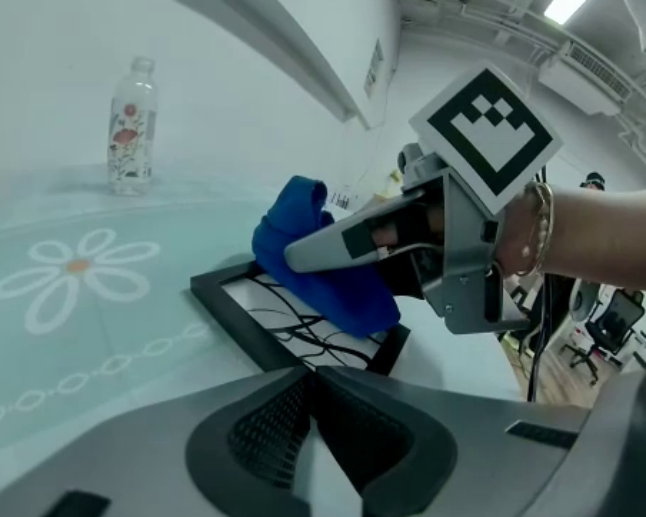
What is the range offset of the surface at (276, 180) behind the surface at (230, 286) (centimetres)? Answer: From the viewpoint, the surface at (276, 180) is farther than the surface at (230, 286) by approximately 122.0 cm.
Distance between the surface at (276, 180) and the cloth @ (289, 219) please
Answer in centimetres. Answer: Measured in 3D, the distance from the surface at (276, 180) to the cloth @ (289, 219) is 134.8 cm.
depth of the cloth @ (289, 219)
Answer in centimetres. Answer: The distance from the camera to the cloth @ (289, 219) is 16.4 cm.
